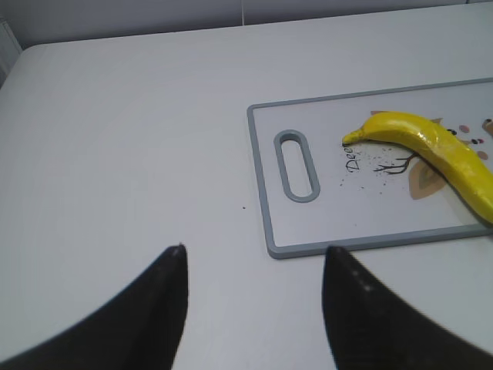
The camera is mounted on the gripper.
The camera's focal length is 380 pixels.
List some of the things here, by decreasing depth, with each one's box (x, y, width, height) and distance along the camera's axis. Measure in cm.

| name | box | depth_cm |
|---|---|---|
| white cutting board | [248, 80, 245, 178] | 40.3 |
| yellow banana | [343, 112, 150, 111] | 39.3 |

